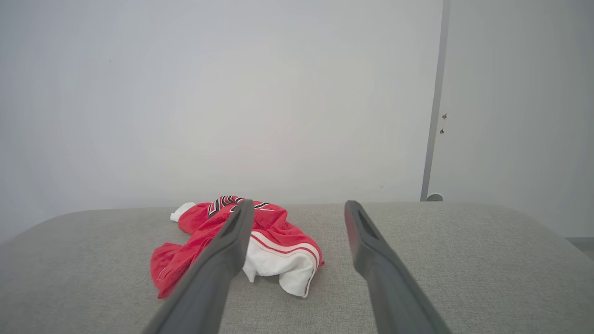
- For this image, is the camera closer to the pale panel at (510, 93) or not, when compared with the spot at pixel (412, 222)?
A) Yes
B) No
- B
